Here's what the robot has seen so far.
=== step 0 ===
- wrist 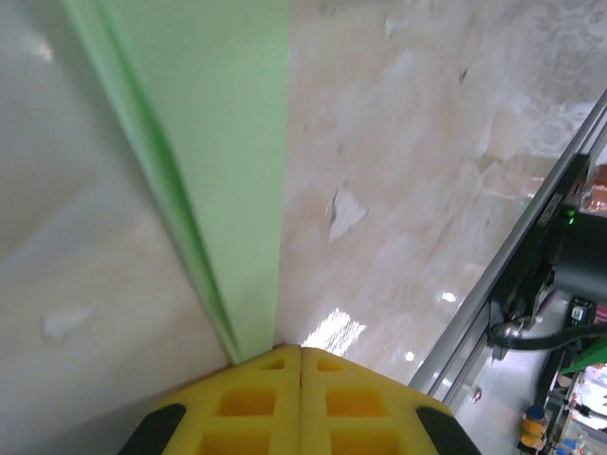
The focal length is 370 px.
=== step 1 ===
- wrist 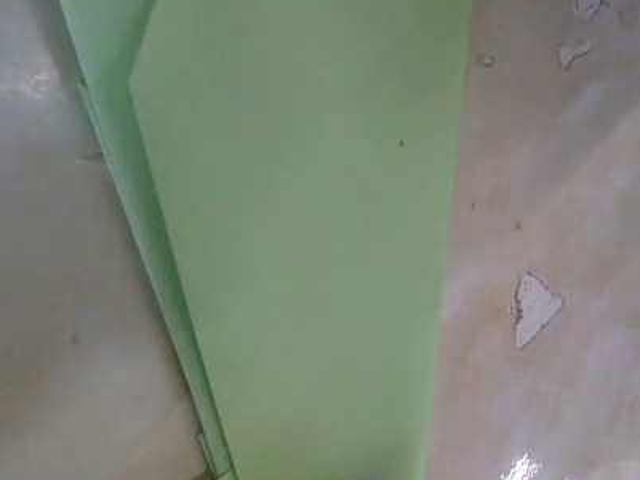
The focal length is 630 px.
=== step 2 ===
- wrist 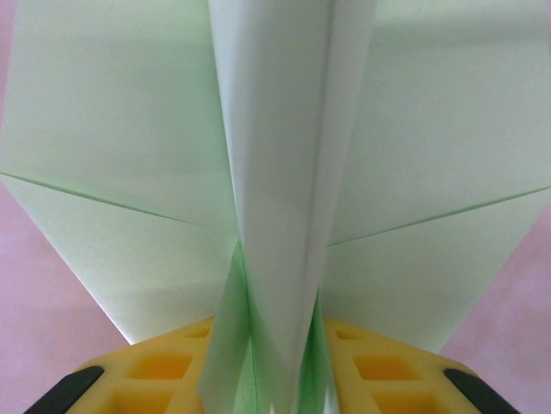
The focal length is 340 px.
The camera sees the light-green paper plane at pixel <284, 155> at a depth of 3 inches.
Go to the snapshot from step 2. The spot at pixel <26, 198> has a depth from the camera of 3 inches.
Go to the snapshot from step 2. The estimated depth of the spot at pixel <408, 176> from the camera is 3 inches.
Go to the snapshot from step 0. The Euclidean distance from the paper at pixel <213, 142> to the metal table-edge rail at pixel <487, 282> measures 8 inches.
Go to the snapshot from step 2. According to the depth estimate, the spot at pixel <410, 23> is 3 inches from the camera.
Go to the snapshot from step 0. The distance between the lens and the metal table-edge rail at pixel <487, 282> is 9 inches.
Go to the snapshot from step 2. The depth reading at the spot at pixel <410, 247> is 4 inches.
